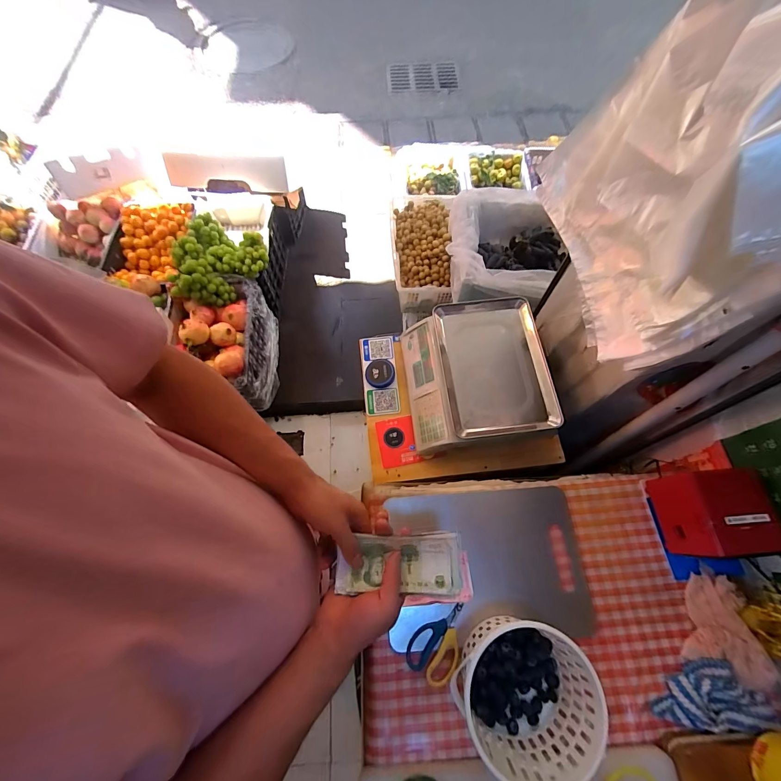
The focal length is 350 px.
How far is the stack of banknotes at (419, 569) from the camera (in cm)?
42.9
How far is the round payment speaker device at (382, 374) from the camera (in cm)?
94.3
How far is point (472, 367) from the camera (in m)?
0.805
